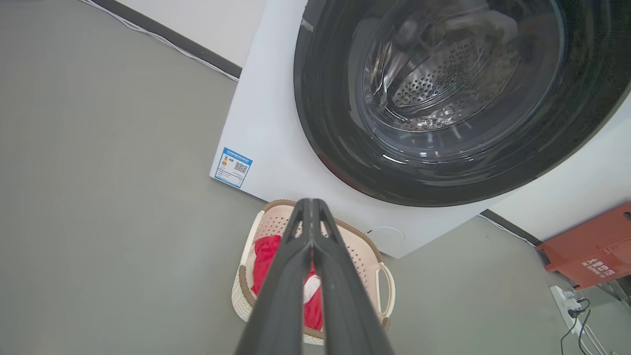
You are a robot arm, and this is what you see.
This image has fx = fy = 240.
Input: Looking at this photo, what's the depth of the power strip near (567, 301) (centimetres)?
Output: 122.3
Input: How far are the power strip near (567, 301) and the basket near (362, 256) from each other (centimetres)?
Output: 145.9
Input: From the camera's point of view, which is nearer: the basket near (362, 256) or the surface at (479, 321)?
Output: basket near (362, 256)
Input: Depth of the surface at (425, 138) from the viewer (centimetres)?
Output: 51.3
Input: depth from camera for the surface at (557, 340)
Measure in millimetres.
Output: 1021
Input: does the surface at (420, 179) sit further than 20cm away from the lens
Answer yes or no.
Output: Yes.
